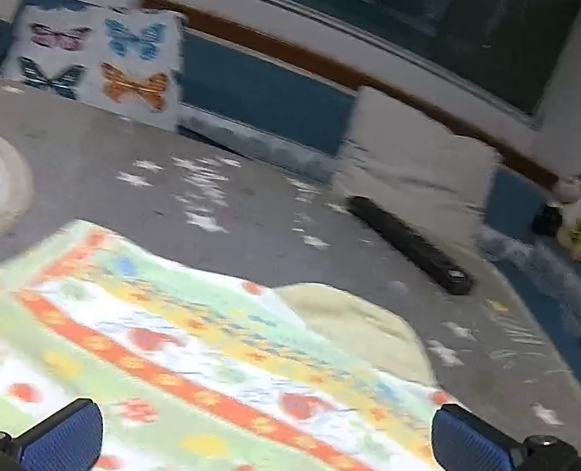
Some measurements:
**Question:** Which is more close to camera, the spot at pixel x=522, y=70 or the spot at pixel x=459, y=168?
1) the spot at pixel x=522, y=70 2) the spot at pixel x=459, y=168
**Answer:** 2)

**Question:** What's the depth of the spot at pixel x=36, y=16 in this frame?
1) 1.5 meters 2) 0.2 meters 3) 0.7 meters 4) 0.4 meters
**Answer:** 1)

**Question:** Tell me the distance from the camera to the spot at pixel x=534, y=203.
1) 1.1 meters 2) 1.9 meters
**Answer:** 2)

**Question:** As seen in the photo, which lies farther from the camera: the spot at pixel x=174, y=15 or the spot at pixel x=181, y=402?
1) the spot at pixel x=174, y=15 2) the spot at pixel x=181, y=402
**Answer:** 1)

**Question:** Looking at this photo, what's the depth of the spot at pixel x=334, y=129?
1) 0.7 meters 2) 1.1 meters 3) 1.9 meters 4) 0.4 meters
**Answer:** 3)

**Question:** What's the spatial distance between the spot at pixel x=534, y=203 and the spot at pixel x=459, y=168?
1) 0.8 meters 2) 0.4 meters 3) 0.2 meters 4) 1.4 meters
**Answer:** 2)

